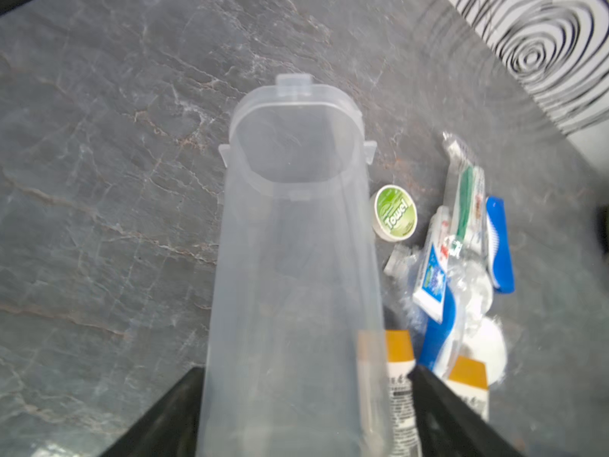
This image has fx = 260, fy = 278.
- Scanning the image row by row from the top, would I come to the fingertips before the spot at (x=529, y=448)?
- yes
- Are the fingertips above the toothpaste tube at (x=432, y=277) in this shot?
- no
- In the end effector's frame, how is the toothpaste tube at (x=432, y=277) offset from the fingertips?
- 9.8 cm to the right, 3.2 cm down and 10.0 cm forward
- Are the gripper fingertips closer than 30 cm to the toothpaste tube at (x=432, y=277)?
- yes
